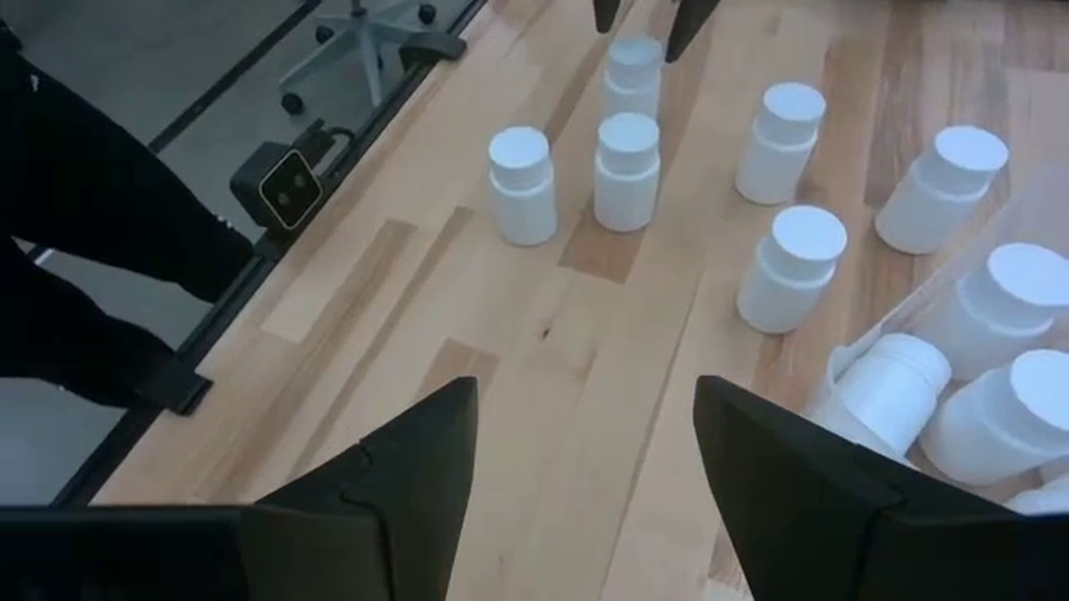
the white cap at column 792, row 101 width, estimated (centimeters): 3.4
